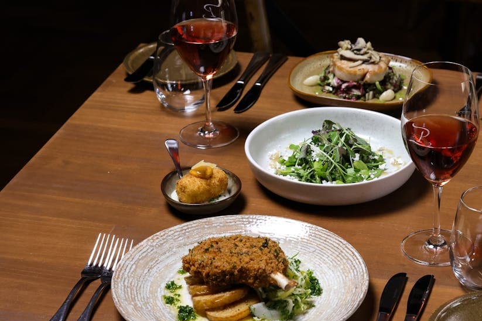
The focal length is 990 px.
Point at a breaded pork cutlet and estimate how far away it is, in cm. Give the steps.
Position in the image: (239, 262)
Edge pixels: (183, 258), (288, 265)
Apparent size = sqrt((288 - 183)^2 + (265 - 258)^2) = 105 px
True size: about 10.9 cm
Distance from the camera = focal length * true size / apparent size = 990 * 10.9 / 105 = 102.8 cm
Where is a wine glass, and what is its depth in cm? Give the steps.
Position in the image: (437, 142)
Edge pixels: (428, 265), (444, 63)
Apparent size = sqrt((444 - 428)^2 + (265 - 63)^2) = 203 px
True size: about 22.1 cm
Distance from the camera = focal length * true size / apparent size = 990 * 22.1 / 203 = 107.8 cm
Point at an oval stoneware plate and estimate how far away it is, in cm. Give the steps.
Position in the image: (332, 99)
Edge pixels: (289, 82), (429, 81)
Apparent size = sqrt((429 - 289)^2 + (82 - 81)^2) = 140 px
True size: about 22.0 cm
Distance from the camera = focal length * true size / apparent size = 990 * 22.0 / 140 = 155.6 cm
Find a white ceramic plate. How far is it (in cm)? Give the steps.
Position in the image: (303, 130)
Edge pixels: (244, 150), (409, 157)
Apparent size = sqrt((409 - 244)^2 + (157 - 150)^2) = 165 px
True size: about 22.2 cm
Distance from the camera = focal length * true size / apparent size = 990 * 22.2 / 165 = 133.2 cm
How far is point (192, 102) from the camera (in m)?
1.490
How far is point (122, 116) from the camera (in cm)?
145.3
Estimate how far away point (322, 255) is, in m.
1.093
